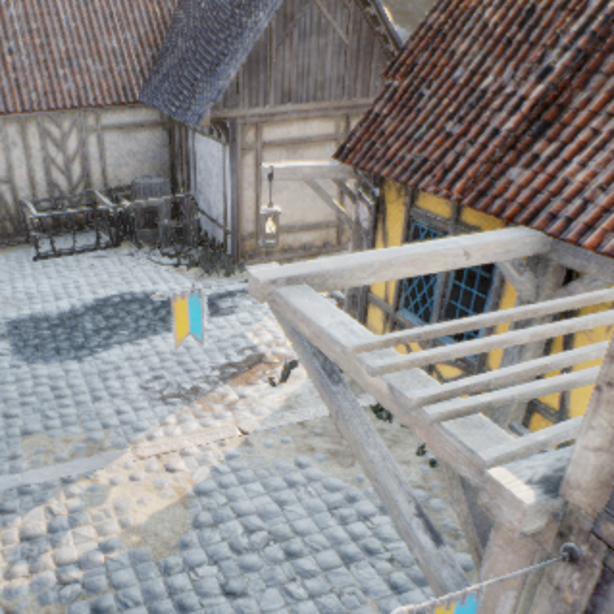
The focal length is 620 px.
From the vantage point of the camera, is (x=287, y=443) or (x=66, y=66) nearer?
(x=287, y=443)

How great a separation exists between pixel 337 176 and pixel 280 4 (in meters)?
4.36

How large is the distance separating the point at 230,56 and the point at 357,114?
301 centimetres

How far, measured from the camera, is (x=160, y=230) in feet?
47.0

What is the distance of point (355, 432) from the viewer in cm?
430

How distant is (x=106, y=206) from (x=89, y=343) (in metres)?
4.95

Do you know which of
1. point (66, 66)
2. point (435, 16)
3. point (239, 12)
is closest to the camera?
point (435, 16)

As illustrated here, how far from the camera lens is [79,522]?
6.21 meters

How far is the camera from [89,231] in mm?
15207

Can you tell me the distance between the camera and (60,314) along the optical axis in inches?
434

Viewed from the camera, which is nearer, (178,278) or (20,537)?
(20,537)

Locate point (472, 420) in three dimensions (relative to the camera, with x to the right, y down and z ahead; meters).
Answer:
(0.85, 0.62, 3.43)

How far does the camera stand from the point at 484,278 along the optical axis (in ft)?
24.7

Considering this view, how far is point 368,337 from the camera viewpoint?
4085 millimetres

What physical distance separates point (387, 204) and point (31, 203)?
31.0ft

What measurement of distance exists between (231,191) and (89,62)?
5.45 m

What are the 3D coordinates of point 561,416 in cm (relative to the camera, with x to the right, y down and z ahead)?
(252, 116, 674)

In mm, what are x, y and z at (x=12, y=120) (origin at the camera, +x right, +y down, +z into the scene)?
(-6861, -4317, 14004)

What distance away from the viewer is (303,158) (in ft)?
43.9

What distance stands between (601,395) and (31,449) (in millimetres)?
6814

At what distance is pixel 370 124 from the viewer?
8.95 meters

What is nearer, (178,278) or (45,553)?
(45,553)

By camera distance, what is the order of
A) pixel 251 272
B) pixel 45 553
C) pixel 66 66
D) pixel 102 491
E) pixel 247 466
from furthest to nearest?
pixel 66 66, pixel 247 466, pixel 102 491, pixel 45 553, pixel 251 272
